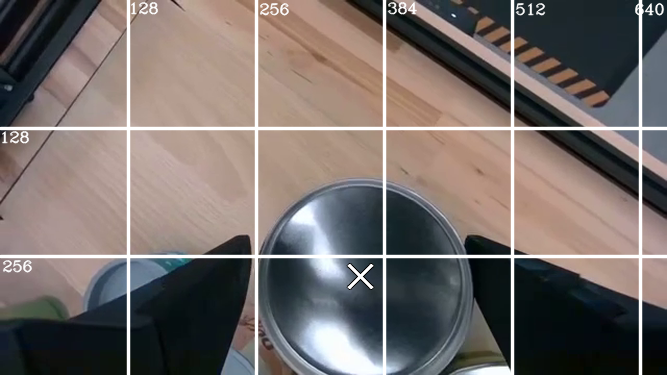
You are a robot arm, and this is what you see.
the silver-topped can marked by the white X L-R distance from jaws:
2mm to the left
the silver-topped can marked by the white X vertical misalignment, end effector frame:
4mm down
